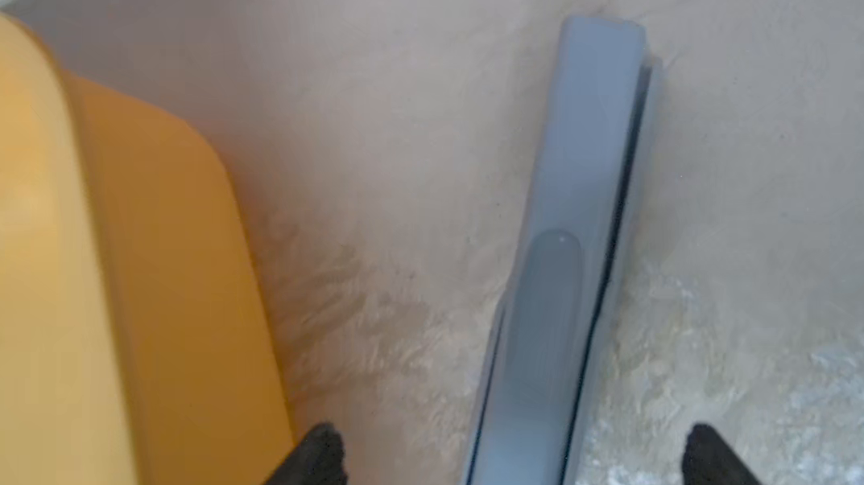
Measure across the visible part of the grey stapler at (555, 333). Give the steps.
Real span ≈ 2.4 cm
Endpoints: (495, 321), (595, 342)
Span in pixels = √((595 - 495)² + (342 - 321)²) = 102 px
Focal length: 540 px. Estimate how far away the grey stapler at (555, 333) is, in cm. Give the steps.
Depth = focal length × real span / span in pixels = 540 × 2.4 / 102 = 12.7 cm
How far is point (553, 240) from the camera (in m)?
0.127
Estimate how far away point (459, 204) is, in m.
0.169
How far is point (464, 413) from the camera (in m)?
0.160
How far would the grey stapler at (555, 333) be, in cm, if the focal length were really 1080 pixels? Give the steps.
Depth = focal length × real span / span in pixels = 1080 × 2.4 / 102 = 25.4 cm
